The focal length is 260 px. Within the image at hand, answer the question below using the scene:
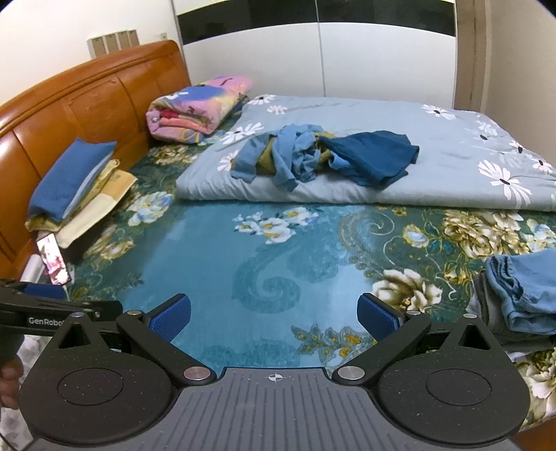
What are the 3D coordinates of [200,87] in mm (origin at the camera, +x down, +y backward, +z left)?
(-917, -1361, 458)

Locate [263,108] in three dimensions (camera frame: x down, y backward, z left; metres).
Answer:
(-0.754, -1.387, 0.066)

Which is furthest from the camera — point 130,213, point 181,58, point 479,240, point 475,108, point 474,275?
point 475,108

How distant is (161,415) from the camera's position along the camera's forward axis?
4.1 cm

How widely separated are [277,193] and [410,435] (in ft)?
2.426

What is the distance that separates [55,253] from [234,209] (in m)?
0.593

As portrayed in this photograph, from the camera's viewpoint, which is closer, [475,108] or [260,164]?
[260,164]

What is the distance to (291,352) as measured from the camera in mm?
439

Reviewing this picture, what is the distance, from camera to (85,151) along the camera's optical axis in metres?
0.743

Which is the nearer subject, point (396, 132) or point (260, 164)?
point (260, 164)

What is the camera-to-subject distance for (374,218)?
66.6 cm

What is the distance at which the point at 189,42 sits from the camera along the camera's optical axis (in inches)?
61.85

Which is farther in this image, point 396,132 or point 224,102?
point 224,102

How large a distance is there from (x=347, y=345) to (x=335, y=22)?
193.4cm

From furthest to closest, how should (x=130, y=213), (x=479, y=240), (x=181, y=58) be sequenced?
(x=181, y=58), (x=130, y=213), (x=479, y=240)

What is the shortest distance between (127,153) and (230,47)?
1.192 m

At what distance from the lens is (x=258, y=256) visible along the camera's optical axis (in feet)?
2.066

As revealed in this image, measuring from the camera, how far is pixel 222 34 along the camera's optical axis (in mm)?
1505

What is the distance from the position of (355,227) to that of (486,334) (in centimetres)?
60.8

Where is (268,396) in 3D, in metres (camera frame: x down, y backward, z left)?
(0.035, -0.050, 0.001)

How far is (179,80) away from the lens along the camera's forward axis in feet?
4.772

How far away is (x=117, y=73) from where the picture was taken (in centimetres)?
96.8

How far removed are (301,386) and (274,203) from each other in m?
0.738
